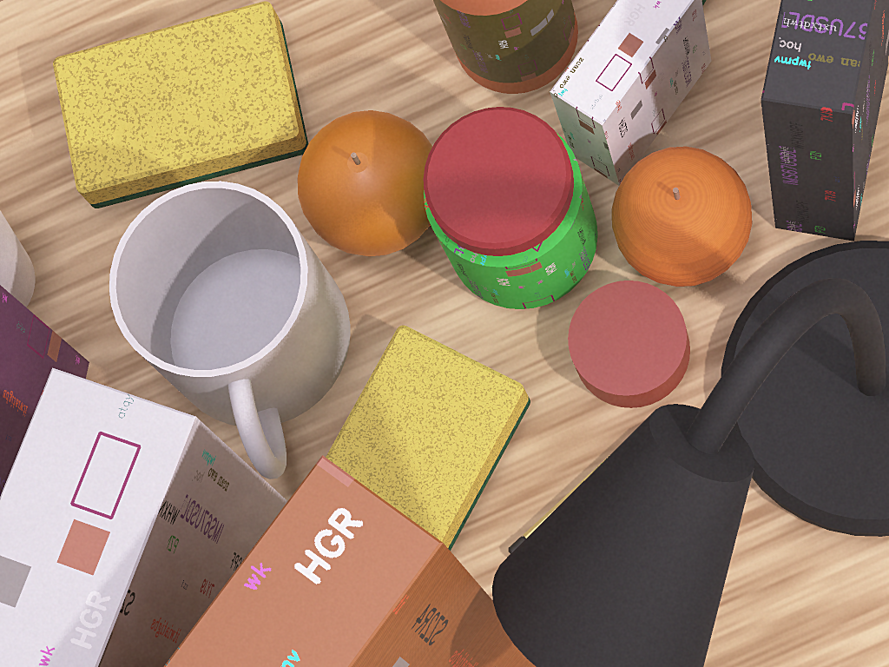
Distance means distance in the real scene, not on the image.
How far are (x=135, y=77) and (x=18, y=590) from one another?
0.374 metres

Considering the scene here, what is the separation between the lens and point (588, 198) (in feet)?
3.823

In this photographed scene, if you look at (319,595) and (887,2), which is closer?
(319,595)

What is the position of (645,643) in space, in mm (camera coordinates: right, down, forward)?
(70, 108, 922)

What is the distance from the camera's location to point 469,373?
1.172m

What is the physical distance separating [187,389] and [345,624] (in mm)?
304

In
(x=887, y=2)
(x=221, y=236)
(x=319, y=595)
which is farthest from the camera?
(x=221, y=236)

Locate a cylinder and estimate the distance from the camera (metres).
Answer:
(629, 344), 1.168 metres

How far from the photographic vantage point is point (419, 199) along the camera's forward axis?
46.35 inches

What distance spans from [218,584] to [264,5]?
0.328 metres

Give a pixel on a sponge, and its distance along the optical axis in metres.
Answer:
(180, 105), 1.228 metres

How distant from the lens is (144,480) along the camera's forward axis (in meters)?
0.928

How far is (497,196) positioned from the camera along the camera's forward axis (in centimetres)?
112.0

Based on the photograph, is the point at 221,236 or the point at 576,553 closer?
the point at 576,553

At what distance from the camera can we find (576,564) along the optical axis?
3.023 feet

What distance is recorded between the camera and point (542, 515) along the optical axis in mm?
1179

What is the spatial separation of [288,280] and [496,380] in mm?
118

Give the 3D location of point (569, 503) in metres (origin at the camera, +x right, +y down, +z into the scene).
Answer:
(0.044, 0.060, 0.937)

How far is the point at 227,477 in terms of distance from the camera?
99.1 cm
